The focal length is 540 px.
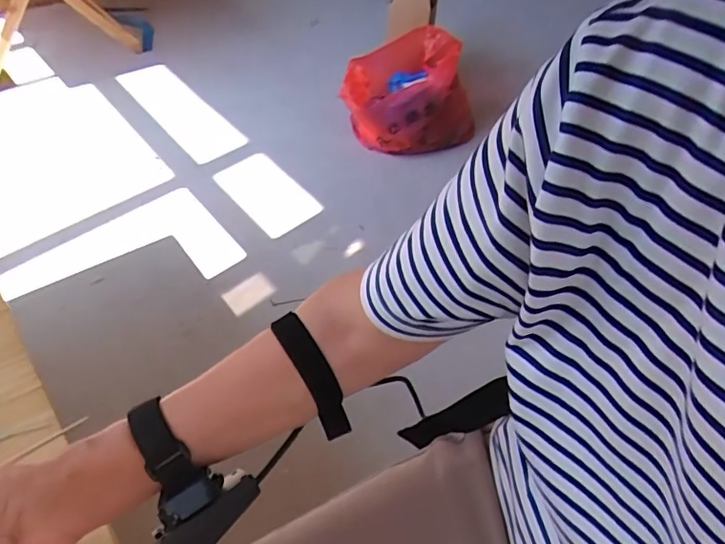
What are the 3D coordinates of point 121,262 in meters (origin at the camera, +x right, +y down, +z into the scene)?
(-0.590, -0.022, 1.326)

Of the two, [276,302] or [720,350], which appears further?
[276,302]

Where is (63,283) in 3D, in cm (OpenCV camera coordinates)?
(-70.3, 2.8, 127.2)

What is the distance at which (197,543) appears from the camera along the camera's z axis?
345 millimetres

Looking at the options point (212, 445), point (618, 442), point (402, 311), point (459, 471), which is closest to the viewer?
point (618, 442)

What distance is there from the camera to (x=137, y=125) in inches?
72.48

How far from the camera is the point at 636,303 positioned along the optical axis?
0.242m

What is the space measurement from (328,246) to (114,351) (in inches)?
22.41

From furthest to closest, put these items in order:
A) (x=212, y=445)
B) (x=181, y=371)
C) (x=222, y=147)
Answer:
(x=222, y=147)
(x=181, y=371)
(x=212, y=445)

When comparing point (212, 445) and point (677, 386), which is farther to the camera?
point (212, 445)

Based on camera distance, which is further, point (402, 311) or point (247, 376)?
point (247, 376)

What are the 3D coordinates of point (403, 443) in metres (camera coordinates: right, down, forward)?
(0.045, 0.186, 0.588)

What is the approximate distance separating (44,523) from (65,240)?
1.171 metres

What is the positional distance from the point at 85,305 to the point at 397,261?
1.093 metres

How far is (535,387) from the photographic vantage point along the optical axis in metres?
0.295

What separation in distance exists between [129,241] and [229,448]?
3.812ft

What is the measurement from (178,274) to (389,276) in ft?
3.590

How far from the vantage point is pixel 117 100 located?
1.853 meters

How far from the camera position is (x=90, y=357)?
1.108 metres

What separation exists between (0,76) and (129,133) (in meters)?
0.631

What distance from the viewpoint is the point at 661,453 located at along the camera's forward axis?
0.251m

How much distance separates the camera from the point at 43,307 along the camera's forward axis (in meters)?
1.209

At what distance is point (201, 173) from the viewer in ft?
5.082
